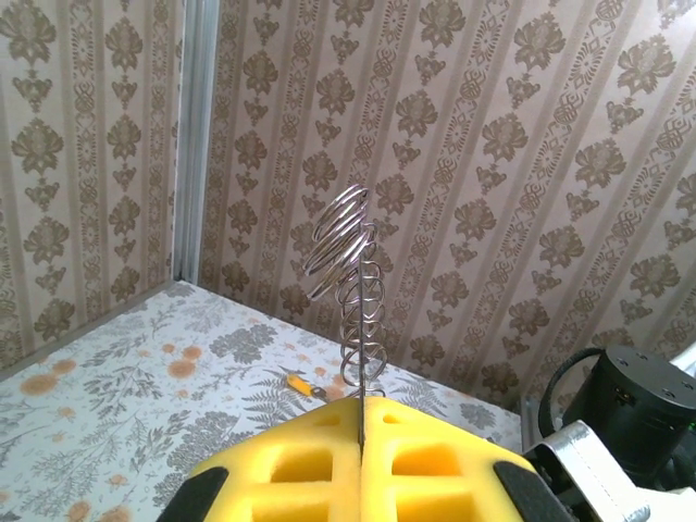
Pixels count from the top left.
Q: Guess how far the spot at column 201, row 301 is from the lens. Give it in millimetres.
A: 828
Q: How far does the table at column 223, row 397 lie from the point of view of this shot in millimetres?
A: 624
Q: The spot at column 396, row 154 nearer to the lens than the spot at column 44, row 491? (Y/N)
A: N.
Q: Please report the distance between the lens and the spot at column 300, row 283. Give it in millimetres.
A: 854
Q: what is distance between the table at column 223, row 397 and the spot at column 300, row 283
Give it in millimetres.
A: 292
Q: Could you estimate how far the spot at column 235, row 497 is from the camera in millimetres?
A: 57
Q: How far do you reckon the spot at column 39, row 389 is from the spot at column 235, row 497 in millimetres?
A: 662
